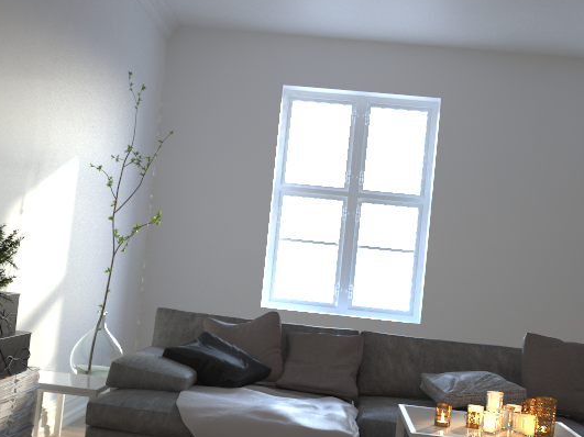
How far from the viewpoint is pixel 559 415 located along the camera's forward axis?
4933mm

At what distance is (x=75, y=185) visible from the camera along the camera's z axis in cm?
534

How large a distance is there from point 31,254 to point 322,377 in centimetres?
155

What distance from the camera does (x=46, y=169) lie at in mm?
4802

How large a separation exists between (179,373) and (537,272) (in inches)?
152

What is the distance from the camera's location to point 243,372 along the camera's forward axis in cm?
452

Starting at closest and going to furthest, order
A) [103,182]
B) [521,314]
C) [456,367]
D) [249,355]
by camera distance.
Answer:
[249,355], [456,367], [103,182], [521,314]

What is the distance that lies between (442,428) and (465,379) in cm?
110

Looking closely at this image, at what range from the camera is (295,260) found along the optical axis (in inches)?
302

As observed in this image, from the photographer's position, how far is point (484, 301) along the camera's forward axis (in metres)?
7.33

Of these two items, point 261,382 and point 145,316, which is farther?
point 145,316

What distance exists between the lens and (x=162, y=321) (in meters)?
5.15

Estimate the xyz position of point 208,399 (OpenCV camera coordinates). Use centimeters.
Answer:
(-35, 76, 406)

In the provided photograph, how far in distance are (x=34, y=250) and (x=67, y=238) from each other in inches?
22.2

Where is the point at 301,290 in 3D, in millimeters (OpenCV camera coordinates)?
(75, 564, 7651)

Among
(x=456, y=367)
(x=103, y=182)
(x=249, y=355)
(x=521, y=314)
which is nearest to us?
(x=249, y=355)

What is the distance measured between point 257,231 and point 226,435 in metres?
3.71

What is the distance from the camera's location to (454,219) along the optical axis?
737cm

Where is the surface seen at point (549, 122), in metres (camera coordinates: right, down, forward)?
(1.92, -0.72, 7.37)

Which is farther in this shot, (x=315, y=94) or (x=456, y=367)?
(x=315, y=94)

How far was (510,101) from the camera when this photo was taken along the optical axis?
739 centimetres

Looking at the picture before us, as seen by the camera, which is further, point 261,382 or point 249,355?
point 261,382

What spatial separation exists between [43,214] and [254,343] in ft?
4.08
